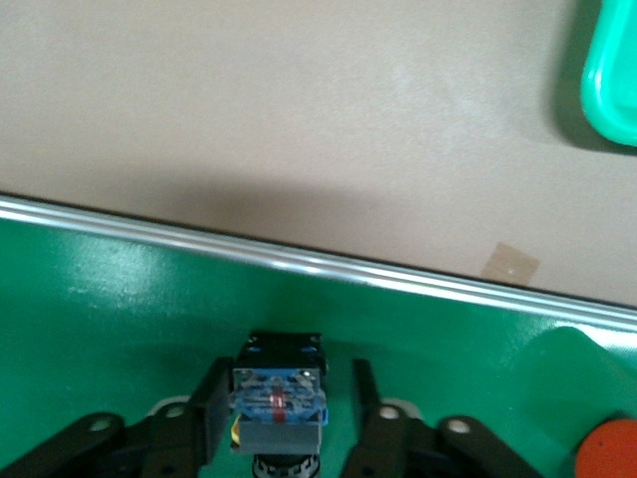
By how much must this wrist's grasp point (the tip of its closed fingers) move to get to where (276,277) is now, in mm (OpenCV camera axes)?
(-10, -43, 12)

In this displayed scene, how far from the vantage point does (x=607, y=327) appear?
0.169 metres

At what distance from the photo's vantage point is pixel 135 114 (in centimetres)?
21.3

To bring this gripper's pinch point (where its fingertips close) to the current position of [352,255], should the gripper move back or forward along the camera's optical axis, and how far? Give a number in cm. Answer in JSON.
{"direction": "forward", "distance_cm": 6.6}

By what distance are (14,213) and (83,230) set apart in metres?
0.030

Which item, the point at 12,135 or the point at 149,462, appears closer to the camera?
the point at 149,462

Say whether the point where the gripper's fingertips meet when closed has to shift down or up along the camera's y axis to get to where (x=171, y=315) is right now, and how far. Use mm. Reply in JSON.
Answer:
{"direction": "up", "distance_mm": 25}

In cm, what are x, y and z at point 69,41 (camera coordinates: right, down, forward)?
(-13.5, -10.7, 20.5)

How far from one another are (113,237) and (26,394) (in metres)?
0.097

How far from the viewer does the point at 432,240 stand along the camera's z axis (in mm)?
227

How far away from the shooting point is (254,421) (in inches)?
5.91

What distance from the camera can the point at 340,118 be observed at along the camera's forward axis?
0.696 ft

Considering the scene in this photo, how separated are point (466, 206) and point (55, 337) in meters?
0.224

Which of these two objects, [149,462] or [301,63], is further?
[301,63]

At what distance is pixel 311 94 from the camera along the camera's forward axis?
8.25 inches

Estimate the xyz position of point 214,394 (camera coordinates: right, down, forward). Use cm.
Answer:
(-3.7, 5.3, 13.3)

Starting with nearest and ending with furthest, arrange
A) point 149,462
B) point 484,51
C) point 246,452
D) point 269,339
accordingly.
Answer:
point 149,462
point 246,452
point 269,339
point 484,51

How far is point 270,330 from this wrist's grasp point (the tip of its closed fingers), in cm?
3.0

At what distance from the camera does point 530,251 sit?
227 millimetres

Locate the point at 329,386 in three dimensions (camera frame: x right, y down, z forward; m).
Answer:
(0.004, 0.072, 0.189)

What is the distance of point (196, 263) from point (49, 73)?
14.1 cm

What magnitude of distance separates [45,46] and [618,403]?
351 millimetres

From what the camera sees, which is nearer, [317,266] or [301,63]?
[317,266]

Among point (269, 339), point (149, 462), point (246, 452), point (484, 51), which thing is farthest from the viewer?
point (484, 51)

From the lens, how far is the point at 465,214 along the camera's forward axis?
22.3 cm

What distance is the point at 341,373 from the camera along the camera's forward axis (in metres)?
0.188

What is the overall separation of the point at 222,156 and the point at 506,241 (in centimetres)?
17.2
